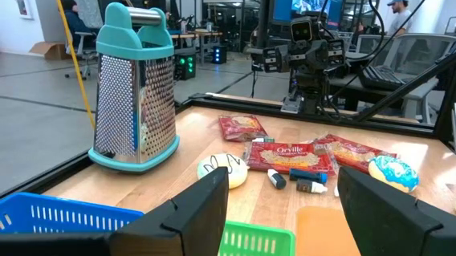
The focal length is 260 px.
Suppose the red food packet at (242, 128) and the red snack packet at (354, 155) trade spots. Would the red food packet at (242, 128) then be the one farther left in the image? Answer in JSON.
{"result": "no"}
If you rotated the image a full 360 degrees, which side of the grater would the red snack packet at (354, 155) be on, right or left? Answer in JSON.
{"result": "right"}
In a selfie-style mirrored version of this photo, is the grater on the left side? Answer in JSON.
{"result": "no"}
